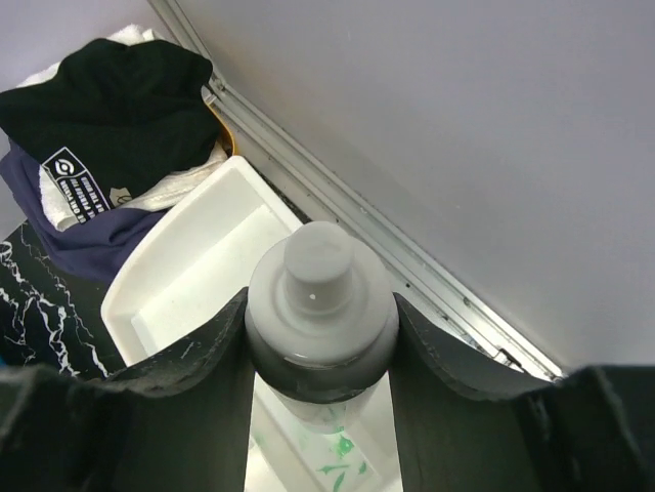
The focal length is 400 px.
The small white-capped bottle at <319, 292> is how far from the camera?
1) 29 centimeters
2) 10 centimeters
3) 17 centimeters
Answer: 2
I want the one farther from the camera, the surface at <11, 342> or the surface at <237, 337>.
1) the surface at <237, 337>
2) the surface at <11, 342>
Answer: 2
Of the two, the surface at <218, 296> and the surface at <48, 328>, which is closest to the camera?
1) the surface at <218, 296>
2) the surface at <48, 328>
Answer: 1
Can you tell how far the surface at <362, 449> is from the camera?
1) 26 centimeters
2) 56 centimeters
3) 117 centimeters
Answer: 1
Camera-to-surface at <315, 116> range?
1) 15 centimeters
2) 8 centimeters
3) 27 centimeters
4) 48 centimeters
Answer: 4
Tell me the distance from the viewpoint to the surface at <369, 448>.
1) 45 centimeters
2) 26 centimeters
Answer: 2
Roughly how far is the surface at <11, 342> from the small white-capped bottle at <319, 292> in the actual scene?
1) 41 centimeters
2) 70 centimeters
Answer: 2
